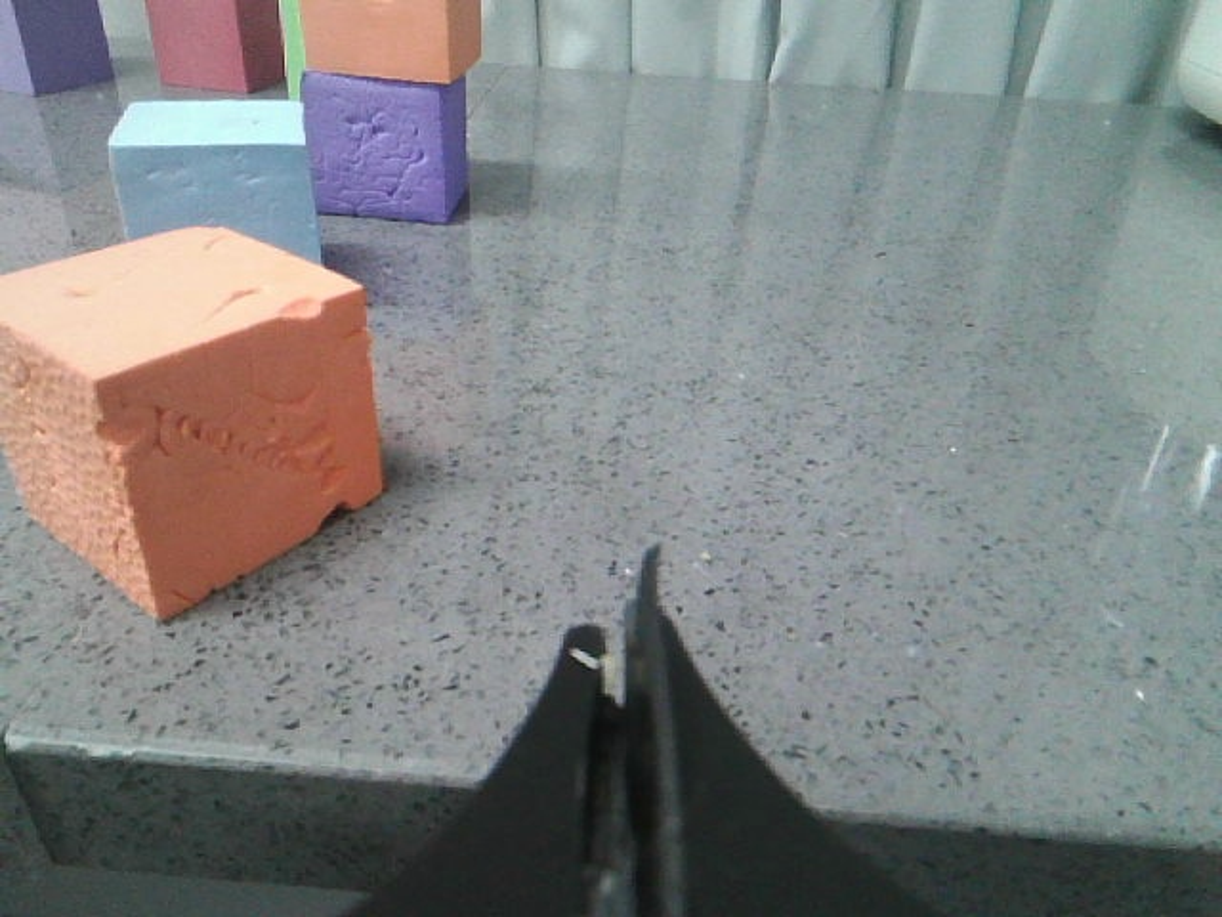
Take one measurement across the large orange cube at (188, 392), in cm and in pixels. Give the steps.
Real size ≈ 8.6 cm
Edges: (148, 238), (237, 578)
Apparent size = √((237 - 148)² + (578 - 238)²) = 351 px
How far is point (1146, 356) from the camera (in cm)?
34.2
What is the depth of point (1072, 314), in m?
0.37
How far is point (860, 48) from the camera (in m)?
0.69
